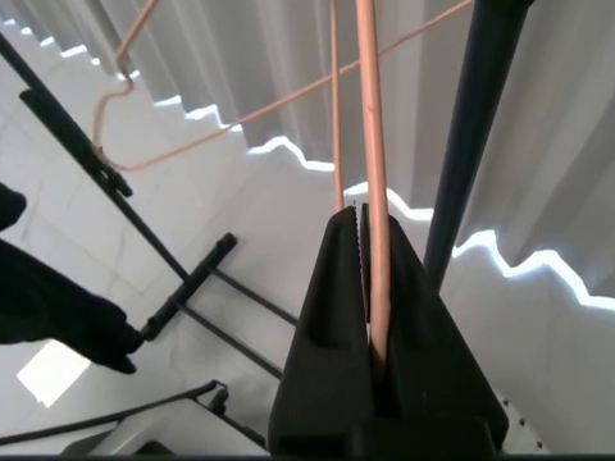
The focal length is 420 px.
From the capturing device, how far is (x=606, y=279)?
103.7 centimetres

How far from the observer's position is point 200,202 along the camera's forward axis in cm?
147.7

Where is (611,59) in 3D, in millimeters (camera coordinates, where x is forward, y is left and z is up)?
(649, -498, 280)

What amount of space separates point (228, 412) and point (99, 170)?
689mm

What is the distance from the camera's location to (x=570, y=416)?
987 mm

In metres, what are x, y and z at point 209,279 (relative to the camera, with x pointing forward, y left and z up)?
(1.323, 0.308, -0.155)

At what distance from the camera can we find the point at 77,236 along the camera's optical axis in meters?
1.481

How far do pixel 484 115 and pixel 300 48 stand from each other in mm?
964

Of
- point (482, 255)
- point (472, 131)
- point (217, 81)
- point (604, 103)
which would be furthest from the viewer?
point (217, 81)

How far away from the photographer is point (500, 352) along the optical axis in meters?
1.080

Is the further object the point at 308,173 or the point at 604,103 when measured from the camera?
the point at 308,173

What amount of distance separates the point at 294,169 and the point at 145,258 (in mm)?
586

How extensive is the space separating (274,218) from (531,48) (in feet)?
2.952

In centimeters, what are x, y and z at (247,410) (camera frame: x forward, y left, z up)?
(109.9, 15.7, -47.5)

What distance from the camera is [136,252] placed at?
55.54 inches

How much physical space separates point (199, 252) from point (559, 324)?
43.08 inches

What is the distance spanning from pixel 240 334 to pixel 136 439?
0.424 m

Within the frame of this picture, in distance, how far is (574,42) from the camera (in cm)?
66.6

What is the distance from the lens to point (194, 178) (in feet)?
5.039

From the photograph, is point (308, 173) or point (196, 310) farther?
point (308, 173)

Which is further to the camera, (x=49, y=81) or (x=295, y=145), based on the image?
(x=49, y=81)

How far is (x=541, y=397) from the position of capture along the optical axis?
101.5 centimetres

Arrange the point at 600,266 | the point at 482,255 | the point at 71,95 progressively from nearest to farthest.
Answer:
the point at 600,266, the point at 482,255, the point at 71,95
